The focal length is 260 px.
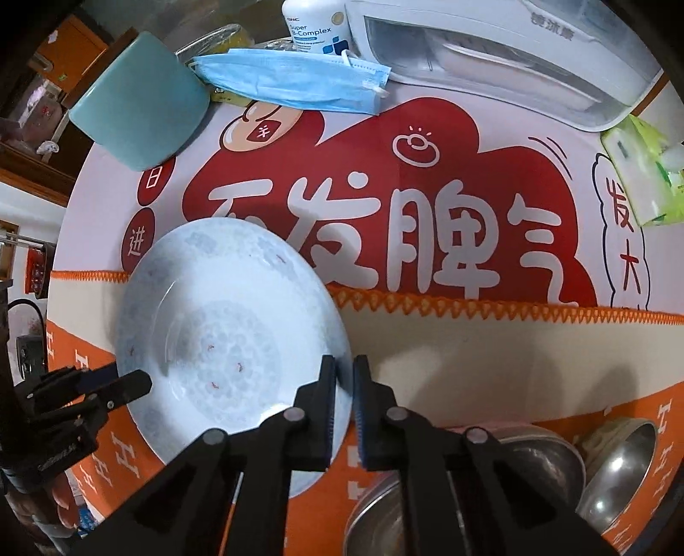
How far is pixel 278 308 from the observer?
153 mm

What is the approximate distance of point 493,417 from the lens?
0.441 ft

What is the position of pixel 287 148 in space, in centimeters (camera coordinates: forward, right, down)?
(17.2, -4.3, -11.0)

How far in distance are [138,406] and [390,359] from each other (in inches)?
7.50

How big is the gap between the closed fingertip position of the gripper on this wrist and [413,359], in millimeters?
43

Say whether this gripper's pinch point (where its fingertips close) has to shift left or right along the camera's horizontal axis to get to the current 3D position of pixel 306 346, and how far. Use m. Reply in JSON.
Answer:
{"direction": "left", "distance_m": 0.023}

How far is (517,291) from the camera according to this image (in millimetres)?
141

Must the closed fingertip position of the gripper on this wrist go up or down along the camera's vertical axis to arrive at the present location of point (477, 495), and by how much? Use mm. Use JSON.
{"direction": "down", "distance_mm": 17}

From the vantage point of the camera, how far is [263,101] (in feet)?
0.565

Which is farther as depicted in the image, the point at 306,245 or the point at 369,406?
the point at 306,245

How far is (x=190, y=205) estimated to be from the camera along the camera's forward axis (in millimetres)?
180

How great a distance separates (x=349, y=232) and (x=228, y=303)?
9.1cm

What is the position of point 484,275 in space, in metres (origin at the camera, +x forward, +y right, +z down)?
(0.145, 0.086, -0.012)

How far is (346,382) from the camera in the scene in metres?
0.118

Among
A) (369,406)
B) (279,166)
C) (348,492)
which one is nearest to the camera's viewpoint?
(369,406)

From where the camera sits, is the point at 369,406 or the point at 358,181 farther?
the point at 358,181

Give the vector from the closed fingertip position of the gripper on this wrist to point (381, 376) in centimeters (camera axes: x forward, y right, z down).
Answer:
(1.8, 2.1, 1.1)

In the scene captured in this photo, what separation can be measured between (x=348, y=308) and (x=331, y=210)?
0.209ft

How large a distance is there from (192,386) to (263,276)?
10.1 centimetres

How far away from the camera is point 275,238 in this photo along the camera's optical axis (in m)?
0.137

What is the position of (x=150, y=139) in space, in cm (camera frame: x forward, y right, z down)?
(16.8, -19.0, -15.2)

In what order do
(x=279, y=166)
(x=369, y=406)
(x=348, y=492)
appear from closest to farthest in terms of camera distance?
(x=369, y=406) < (x=348, y=492) < (x=279, y=166)

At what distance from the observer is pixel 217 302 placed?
0.160 meters

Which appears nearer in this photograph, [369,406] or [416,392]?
[369,406]

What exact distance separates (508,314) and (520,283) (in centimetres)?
2.2

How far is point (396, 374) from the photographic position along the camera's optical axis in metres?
0.146

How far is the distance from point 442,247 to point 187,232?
168 mm
